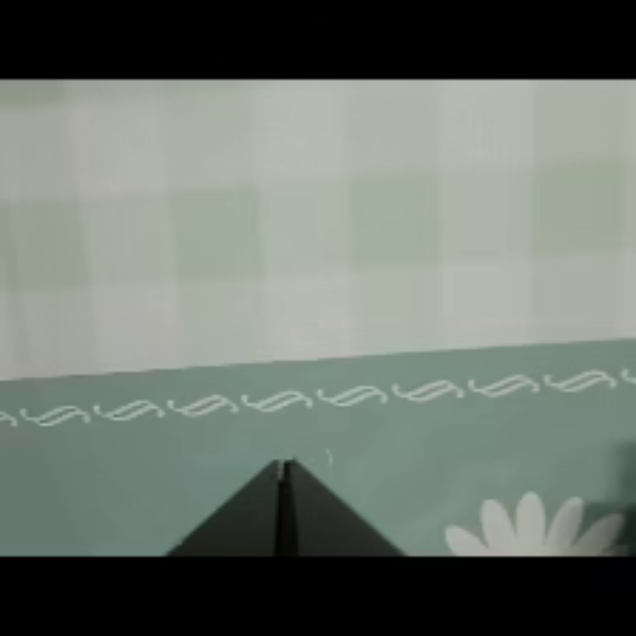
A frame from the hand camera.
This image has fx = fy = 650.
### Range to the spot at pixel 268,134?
301 millimetres or so.

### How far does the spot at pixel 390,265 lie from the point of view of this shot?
312 millimetres, roughly.

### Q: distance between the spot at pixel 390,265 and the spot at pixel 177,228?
Approximately 103 millimetres.

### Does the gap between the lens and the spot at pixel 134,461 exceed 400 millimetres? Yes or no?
no

